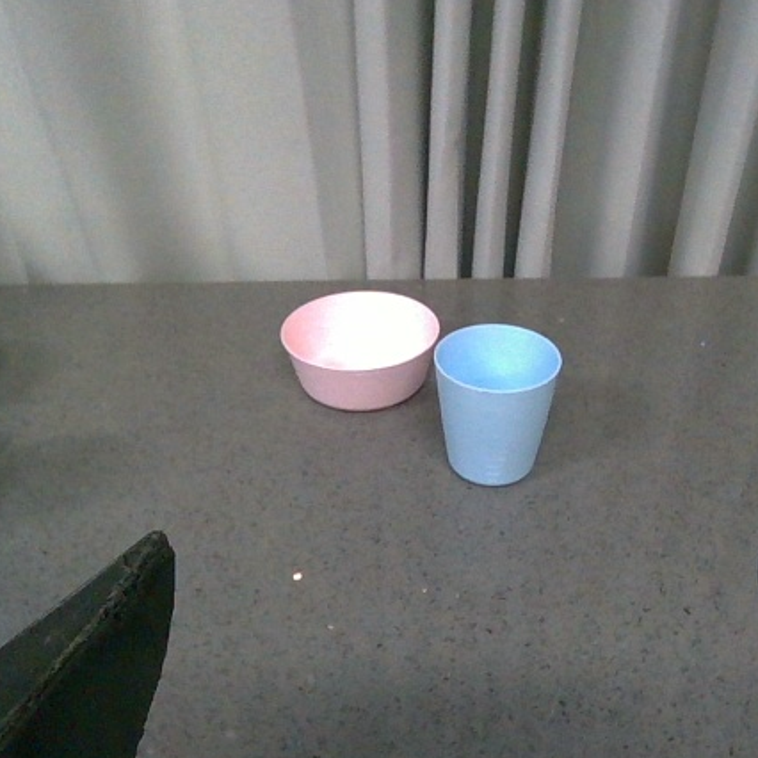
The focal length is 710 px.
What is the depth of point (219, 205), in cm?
67.8
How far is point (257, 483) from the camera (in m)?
0.453
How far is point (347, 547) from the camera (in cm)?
40.6
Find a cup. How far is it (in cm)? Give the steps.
Position in the image: (499, 370)
Endpoints: (498, 324), (498, 484)
Apparent span = 484 - 324 = 160 px
Actual span ≈ 10.2 cm
Distance from the camera = focal length · actual span / apparent span = 710 · 10.2 / 160 = 45.3 cm
